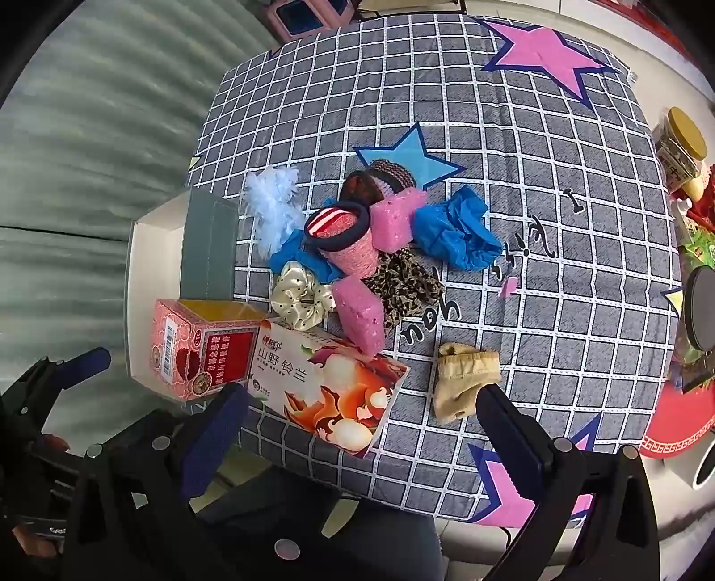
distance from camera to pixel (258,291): 40.2 centimeters
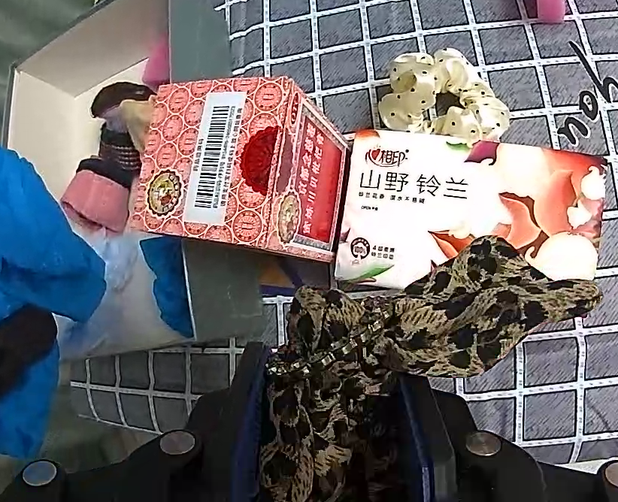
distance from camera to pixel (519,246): 23.0 centimeters
